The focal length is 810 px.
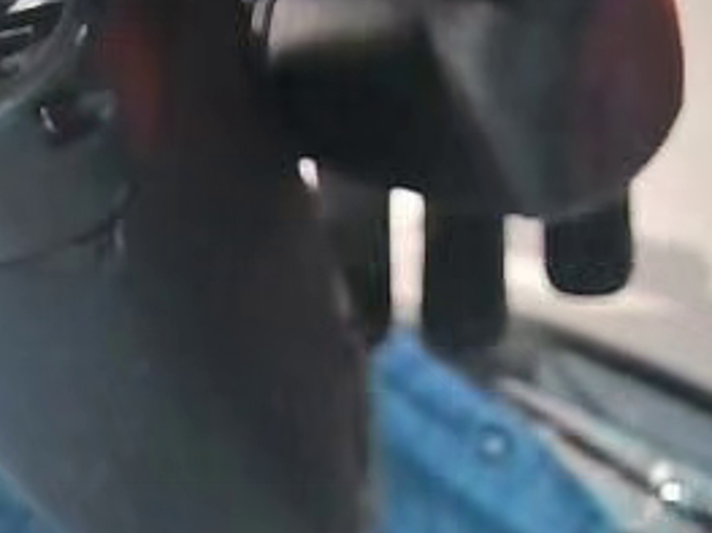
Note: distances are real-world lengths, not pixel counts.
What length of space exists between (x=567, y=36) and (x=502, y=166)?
14 mm

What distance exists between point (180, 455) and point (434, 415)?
0.224 metres

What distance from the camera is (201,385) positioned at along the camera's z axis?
75 mm

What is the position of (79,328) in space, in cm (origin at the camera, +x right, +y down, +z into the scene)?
(-2.2, 0.5, 6.7)

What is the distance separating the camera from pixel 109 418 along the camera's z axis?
7.4 cm

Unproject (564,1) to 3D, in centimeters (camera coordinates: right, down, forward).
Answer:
(1.9, -2.4, 7.2)

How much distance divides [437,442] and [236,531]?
0.215 metres

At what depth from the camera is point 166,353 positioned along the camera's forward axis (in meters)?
0.071

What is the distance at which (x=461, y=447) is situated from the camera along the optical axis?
0.982 ft

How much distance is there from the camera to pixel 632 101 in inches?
3.19

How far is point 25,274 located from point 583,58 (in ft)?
0.170

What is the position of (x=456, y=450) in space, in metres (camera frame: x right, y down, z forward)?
(0.035, 0.066, 0.299)

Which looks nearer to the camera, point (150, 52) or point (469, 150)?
point (150, 52)

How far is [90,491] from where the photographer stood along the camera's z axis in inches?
3.14

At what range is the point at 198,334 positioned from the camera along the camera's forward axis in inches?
2.83

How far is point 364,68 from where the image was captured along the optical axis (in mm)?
78

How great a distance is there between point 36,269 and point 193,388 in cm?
1.9

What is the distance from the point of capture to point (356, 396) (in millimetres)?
93

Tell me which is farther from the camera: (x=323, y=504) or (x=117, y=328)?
(x=323, y=504)

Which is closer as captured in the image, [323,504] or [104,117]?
[104,117]
